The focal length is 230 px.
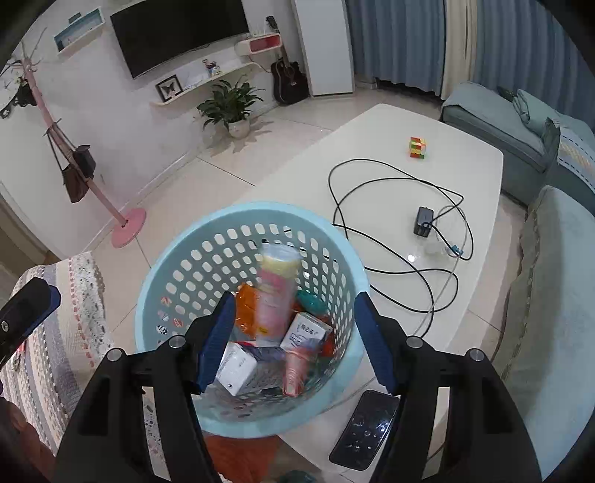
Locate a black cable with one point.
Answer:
(397,174)

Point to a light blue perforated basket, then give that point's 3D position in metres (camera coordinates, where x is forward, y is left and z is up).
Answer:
(208,268), at (0.322, 0.131, -0.039)

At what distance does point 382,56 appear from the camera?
1612 millimetres

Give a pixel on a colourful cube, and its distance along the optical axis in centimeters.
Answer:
(417,147), 64.8 centimeters

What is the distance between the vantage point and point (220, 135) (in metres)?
1.807

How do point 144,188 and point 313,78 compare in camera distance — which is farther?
point 313,78

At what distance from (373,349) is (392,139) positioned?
86.0 cm

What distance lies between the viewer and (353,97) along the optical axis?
1.964 metres

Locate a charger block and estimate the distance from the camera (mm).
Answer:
(423, 221), 481 mm

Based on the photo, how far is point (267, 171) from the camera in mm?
1411

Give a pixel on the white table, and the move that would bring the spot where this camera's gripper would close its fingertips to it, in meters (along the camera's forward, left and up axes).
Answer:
(391,123), offset (0.698, -0.400, 0.544)

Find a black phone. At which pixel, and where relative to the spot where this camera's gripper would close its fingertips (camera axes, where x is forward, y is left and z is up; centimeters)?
[364,429], offset (15.4, -11.6, -28.9)

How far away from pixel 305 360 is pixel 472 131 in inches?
50.82

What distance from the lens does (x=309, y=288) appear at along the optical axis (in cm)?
37.2

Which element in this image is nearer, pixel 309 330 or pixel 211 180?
pixel 309 330

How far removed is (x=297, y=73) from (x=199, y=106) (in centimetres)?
110.3

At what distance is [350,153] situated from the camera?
2.415 feet

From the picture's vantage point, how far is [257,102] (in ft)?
6.262

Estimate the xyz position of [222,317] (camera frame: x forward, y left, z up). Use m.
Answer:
(0.092, 0.033, -0.033)

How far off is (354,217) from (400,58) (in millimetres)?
2156

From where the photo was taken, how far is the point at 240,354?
22.0 cm

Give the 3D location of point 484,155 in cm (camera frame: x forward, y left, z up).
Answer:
(62.6, -73.5, 33.8)

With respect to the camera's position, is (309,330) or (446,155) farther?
(446,155)
